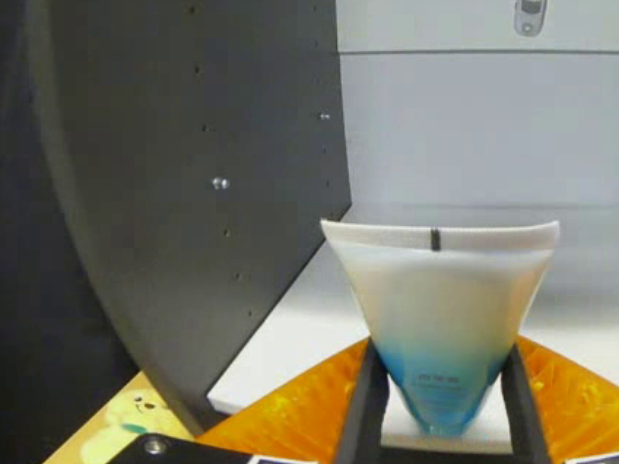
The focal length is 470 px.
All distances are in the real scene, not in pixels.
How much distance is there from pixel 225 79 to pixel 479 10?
8.54 inches

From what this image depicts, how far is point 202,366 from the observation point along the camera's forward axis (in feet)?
0.826

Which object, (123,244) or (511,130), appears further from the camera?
(511,130)

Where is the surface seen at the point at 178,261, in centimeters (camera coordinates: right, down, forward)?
(-6.7, 2.0, 23.5)

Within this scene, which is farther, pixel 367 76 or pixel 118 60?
pixel 367 76

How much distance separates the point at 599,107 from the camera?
12.42 inches

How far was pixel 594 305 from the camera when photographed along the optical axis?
0.251 m

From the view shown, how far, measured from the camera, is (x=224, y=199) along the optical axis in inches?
10.43

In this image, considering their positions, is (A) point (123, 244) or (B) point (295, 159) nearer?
(A) point (123, 244)

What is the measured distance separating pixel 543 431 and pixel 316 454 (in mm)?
50

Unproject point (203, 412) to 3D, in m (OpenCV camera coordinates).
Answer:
(-0.068, 0.120, 0.247)

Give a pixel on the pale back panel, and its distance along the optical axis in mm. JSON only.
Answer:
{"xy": [526, 120], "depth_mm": 346}

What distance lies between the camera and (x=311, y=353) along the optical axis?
27.4 centimetres

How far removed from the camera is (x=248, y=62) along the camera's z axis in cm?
26.3

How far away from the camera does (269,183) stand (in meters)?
0.309

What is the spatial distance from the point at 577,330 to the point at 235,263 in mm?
203

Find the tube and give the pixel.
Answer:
[440, 317]

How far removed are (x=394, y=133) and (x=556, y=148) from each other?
0.467 ft

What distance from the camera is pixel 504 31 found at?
0.313 meters
